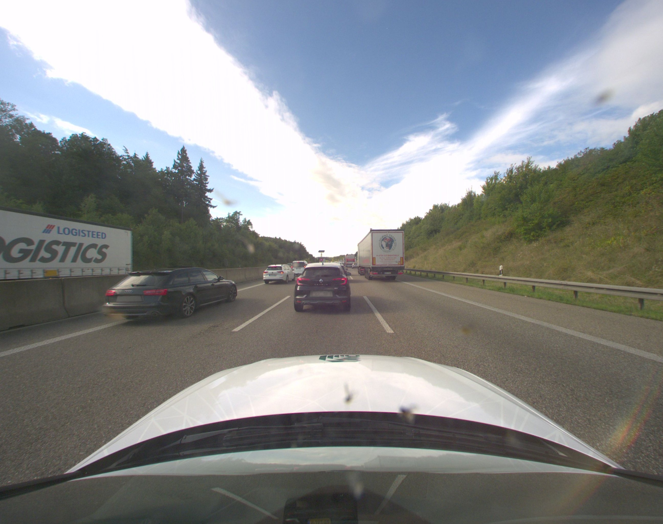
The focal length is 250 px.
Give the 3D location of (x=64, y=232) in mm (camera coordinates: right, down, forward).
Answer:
(-14575, -1479, 13296)

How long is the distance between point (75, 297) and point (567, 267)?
22001 mm

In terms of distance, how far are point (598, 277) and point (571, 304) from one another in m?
5.61

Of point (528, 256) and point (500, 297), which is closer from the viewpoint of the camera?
point (500, 297)

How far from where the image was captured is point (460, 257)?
29071mm

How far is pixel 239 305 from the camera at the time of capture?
9.20 meters

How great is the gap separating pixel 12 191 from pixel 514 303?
6721 cm

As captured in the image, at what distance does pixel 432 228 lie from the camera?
55220 millimetres

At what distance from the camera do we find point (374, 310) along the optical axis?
26.0 feet

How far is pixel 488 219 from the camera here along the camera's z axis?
34412mm

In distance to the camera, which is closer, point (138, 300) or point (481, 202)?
point (138, 300)

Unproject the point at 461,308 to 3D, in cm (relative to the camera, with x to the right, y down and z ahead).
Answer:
(408, 155, 809)

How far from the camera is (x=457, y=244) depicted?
36.8m

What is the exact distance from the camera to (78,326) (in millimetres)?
6305

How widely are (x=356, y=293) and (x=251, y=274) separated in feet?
45.2

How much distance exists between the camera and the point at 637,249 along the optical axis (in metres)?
11.9

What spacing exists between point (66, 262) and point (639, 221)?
3152 cm

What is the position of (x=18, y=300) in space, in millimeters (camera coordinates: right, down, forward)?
(-8152, 1013, 6371)

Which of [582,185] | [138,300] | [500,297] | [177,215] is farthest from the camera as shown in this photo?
[177,215]

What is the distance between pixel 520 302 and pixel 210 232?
7548cm

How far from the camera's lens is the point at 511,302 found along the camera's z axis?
29.5 feet

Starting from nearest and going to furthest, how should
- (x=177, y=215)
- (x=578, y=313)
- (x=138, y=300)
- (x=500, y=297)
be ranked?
(x=138, y=300) → (x=578, y=313) → (x=500, y=297) → (x=177, y=215)

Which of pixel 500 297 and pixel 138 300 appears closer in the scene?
pixel 138 300
